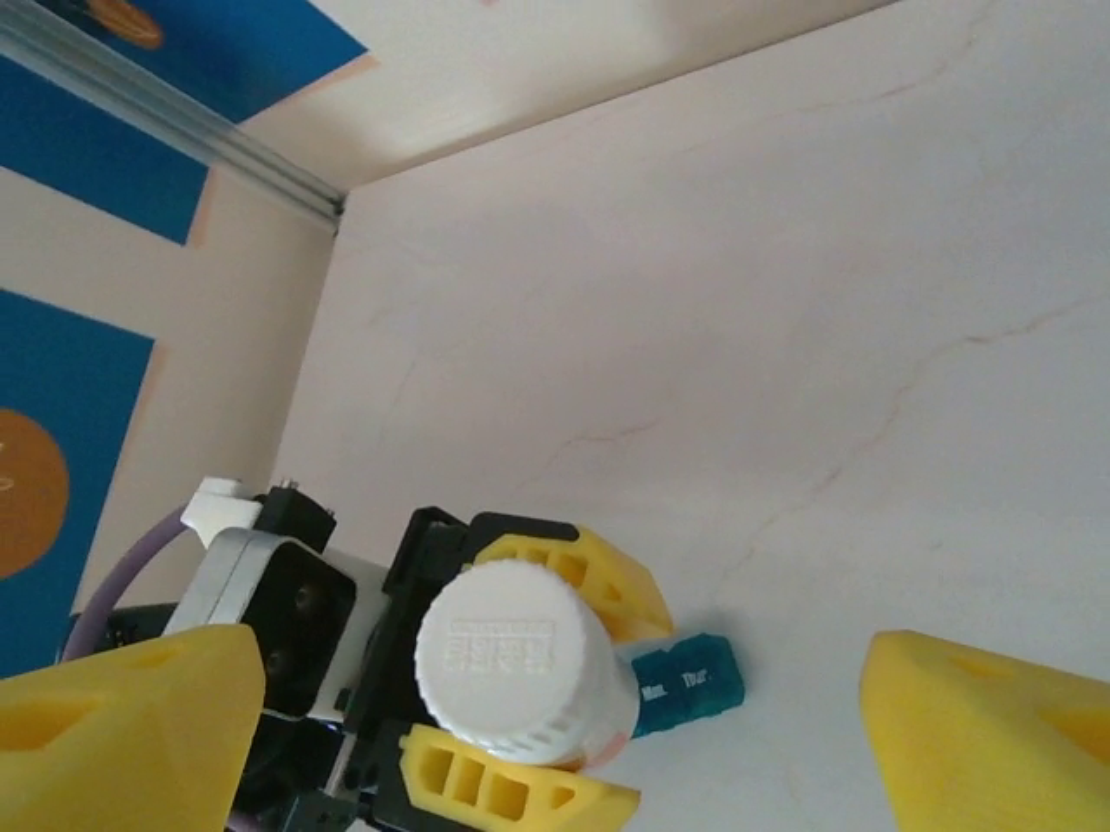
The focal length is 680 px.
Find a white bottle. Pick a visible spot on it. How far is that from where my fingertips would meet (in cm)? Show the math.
Where the fingertips would meet: at (561, 659), depth ≈ 9.4 cm
White bottle: at (522, 675), depth ≈ 14.4 cm
Ahead = object depth - fingertip depth = 14.4 - 9.4 = 5.0 cm
Right of the fingertips ≈ -0.7 cm
Down from the fingertips ≈ 2.1 cm
Distance = √(ahead² + right² + down²) = √(5.0² + (-0.7)² + 2.1²) = 5.5 cm
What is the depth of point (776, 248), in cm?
43.2
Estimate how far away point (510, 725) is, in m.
0.140
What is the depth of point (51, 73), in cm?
64.7
